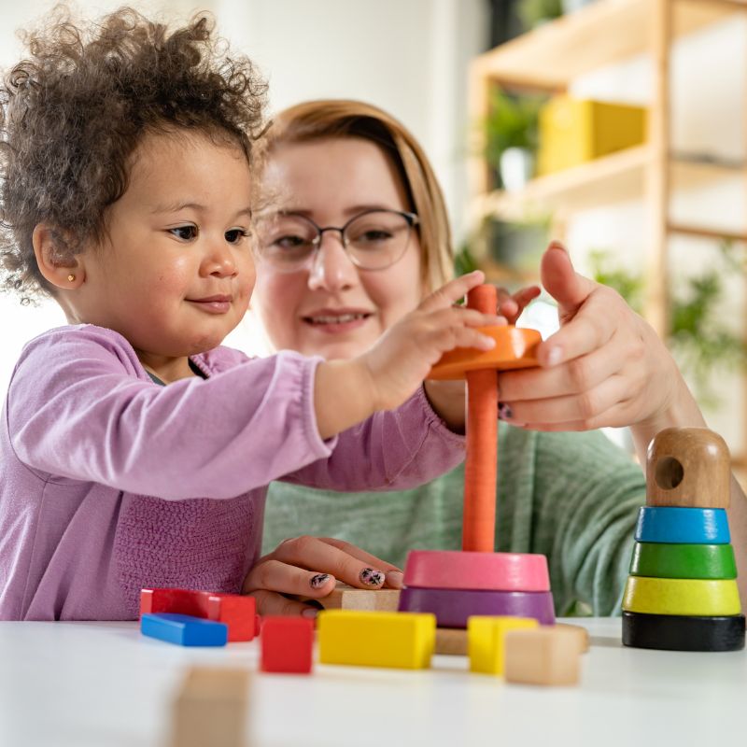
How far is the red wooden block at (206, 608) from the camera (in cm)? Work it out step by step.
Edge pixels: (139, 608), (258, 621)
True span ~ 8.3 cm
Span in pixels = sqrt((258 - 139)**2 + (621 - 608)**2) = 120 px
Focal length ~ 1060 px
Distance from the camera = focal length * true span / span in pixels = 1060 * 8.3 / 120 = 73.3 cm
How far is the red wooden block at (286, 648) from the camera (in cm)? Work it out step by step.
Edge pixels: (286, 616), (286, 674)
True span ~ 3.2 cm
Span in pixels = 674 - 616 = 58 px
Distance from the camera = focal length * true span / span in pixels = 1060 * 3.2 / 58 = 58.5 cm
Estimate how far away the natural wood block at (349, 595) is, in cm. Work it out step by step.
Edge pixels: (309, 602), (398, 605)
True span ~ 6.8 cm
Span in pixels = sqrt((398 - 309)**2 + (605 - 602)**2) = 89 px
Distance from the camera = focal length * true span / span in pixels = 1060 * 6.8 / 89 = 81.0 cm
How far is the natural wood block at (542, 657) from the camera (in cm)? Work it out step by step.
Edge pixels: (504, 657), (581, 657)
True span ~ 4.1 cm
Span in pixels = 581 - 504 = 77 px
Distance from the camera = focal length * true span / span in pixels = 1060 * 4.1 / 77 = 56.4 cm
